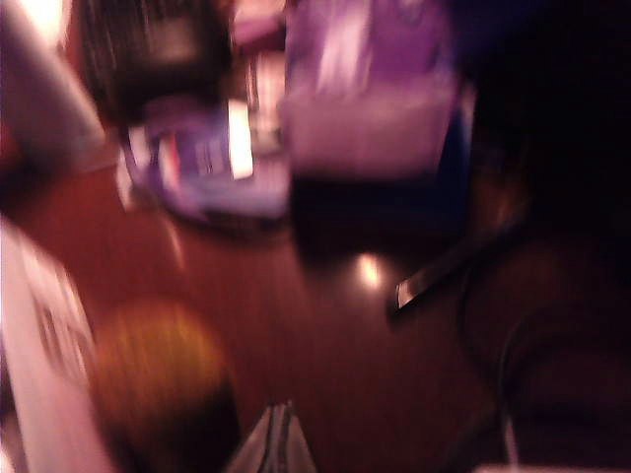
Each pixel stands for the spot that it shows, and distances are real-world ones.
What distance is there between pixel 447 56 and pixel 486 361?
206 mm

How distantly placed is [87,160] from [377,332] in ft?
0.94

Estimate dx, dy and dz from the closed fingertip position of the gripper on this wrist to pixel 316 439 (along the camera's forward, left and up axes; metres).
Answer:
(0.128, -0.007, -0.064)

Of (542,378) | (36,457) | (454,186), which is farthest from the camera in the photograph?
(454,186)

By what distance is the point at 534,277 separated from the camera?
0.857 ft

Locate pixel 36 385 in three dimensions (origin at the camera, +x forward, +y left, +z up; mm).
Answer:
(180, 113, -60)

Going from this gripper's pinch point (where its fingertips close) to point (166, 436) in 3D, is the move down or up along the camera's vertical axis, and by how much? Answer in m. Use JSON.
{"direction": "down", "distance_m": 0.050}

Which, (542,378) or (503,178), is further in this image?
(503,178)

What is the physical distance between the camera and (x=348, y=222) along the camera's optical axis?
0.993 feet

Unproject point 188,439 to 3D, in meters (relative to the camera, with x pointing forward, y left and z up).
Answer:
(0.203, 0.060, -0.092)

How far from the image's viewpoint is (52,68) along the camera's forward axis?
339 millimetres

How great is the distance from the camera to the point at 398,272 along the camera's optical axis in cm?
27.5

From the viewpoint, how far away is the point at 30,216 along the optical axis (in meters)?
0.35

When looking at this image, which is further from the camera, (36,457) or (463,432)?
(463,432)

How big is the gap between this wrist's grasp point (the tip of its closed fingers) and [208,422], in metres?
0.13

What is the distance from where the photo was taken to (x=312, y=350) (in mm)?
251

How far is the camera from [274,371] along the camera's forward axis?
247 millimetres

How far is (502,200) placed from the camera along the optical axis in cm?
29.6

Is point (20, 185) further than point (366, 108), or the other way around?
point (20, 185)

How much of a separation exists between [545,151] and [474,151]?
0.151 feet

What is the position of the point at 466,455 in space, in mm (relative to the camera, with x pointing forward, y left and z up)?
(207, -67, -101)

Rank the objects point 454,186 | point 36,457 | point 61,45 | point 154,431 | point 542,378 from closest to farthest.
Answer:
point 36,457
point 154,431
point 542,378
point 454,186
point 61,45

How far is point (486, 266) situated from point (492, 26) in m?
0.22

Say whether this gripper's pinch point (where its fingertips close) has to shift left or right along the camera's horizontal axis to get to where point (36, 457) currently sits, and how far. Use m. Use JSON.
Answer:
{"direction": "left", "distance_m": 0.090}

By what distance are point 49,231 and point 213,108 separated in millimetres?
159

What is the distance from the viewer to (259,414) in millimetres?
234

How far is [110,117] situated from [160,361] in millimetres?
284
